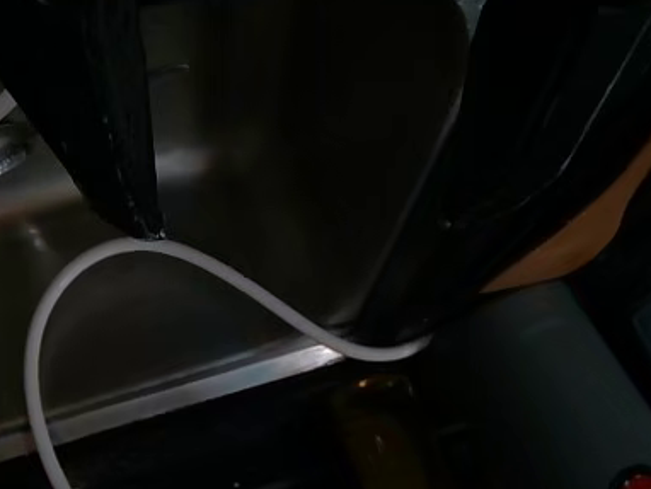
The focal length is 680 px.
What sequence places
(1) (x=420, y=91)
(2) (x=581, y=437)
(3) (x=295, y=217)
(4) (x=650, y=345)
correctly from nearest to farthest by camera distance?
(1) (x=420, y=91) < (2) (x=581, y=437) < (3) (x=295, y=217) < (4) (x=650, y=345)

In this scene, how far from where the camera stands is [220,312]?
1.703ft

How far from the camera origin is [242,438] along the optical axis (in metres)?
0.572

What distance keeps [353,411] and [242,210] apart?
0.193 m

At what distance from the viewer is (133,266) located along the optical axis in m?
0.524

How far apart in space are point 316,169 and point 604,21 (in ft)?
1.385

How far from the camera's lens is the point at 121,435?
0.496 metres

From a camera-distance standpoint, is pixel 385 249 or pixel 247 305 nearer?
pixel 385 249

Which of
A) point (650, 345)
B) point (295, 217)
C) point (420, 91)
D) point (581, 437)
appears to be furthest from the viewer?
point (650, 345)

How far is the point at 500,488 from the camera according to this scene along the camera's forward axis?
1.530 ft

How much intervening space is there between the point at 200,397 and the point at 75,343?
0.344ft

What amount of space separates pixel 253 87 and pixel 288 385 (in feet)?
0.773

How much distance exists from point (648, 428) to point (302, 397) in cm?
25.4

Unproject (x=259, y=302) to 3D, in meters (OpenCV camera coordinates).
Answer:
(-0.049, 0.044, 0.500)

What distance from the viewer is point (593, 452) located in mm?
435

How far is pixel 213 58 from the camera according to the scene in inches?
19.86

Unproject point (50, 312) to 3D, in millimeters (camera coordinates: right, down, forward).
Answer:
(-207, 51, 482)

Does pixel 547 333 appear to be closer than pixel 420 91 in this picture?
No

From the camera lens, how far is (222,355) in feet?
1.659

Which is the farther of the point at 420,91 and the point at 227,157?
the point at 227,157

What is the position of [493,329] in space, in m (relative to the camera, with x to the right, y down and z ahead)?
(0.116, 0.060, 0.477)

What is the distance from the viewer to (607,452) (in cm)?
43.5

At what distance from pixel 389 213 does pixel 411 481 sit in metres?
0.254
